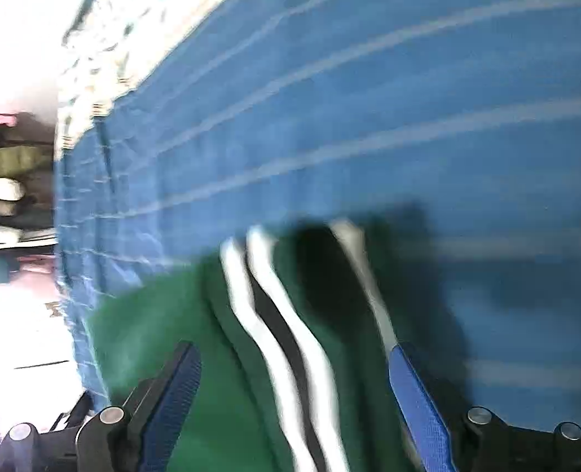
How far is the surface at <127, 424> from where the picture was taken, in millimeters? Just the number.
67

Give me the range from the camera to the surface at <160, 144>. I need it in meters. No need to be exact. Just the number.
0.39

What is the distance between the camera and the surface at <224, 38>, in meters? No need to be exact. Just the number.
0.30

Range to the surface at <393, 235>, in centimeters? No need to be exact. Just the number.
19

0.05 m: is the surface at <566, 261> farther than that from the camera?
yep

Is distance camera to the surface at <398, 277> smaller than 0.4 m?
yep

